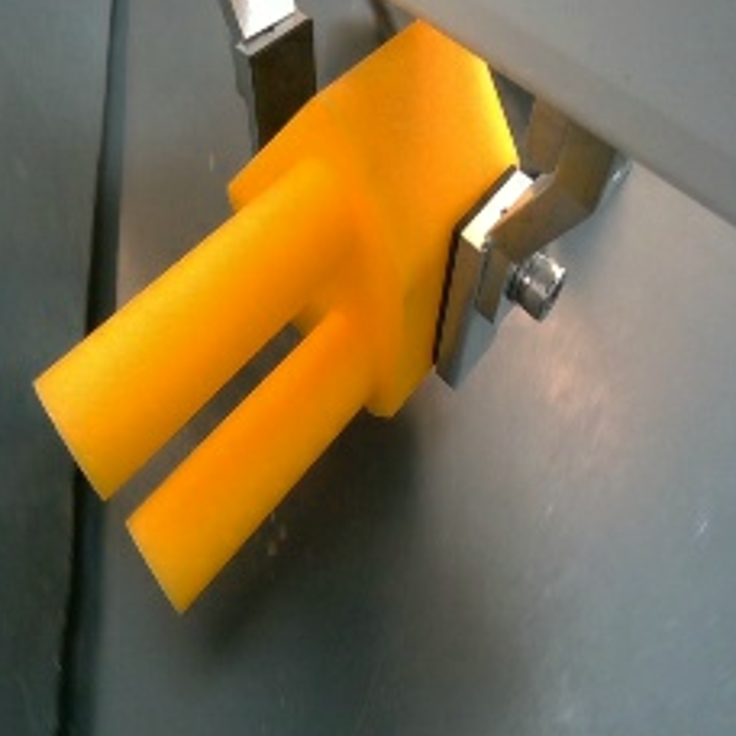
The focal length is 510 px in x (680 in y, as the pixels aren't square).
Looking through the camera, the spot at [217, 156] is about 21.4 centimetres away.
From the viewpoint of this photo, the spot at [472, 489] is 15.1 centimetres away.
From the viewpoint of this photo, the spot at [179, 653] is 12.4 centimetres away.
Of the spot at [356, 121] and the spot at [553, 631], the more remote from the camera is the spot at [553, 631].
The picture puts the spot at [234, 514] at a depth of 10.7 centimetres.
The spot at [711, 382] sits 17.5 centimetres from the camera.
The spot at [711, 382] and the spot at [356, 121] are 14.4 centimetres apart.
